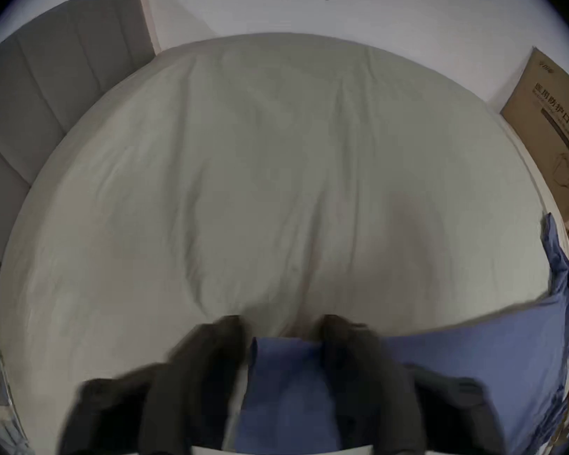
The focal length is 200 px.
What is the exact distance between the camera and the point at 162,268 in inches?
4.43

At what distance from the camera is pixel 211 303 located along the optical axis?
10.5cm

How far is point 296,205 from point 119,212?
0.482 ft

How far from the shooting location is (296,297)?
4.24 inches

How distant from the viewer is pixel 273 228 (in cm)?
12.6

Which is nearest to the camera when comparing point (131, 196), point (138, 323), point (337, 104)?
point (138, 323)

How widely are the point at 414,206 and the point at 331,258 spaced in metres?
0.086

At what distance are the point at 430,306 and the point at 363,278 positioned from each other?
0.183 ft

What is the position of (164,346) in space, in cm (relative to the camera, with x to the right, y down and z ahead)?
(-7.2, 7.1, 9.1)

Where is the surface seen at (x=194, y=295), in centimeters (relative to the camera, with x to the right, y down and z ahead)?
(-5.4, 4.0, 10.6)

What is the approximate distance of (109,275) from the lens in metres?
0.107

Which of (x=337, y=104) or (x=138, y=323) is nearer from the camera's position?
(x=138, y=323)

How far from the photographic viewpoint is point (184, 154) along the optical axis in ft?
0.513

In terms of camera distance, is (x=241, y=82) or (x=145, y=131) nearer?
(x=145, y=131)

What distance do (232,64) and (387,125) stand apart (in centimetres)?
27.7

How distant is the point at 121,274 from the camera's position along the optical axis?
0.109 metres

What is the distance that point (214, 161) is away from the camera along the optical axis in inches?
5.98

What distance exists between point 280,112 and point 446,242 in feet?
0.640

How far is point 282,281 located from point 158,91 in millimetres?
353

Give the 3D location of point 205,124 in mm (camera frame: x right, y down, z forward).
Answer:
(-80, -106, 176)

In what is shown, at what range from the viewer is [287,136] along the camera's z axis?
0.166 m

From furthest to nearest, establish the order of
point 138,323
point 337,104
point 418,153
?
1. point 337,104
2. point 418,153
3. point 138,323
